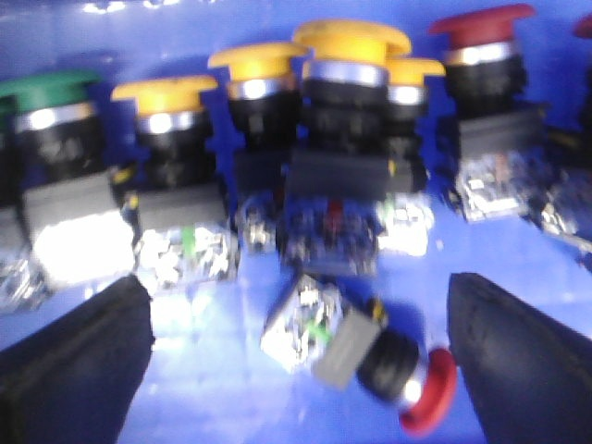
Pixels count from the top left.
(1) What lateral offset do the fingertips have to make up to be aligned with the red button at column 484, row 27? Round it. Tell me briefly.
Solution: Approximately 7 cm to the right.
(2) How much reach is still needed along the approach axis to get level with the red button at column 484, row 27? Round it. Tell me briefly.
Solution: 8 cm along the approach axis.
